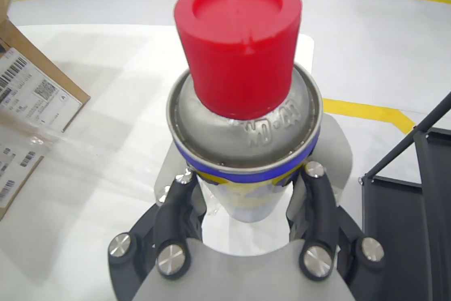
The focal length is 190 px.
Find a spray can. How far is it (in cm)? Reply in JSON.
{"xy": [245, 112], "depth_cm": 6.4}
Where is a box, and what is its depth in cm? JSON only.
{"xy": [38, 97], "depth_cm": 26.5}
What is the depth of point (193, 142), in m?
0.075
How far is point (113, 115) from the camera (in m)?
0.320
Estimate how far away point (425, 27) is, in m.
1.399
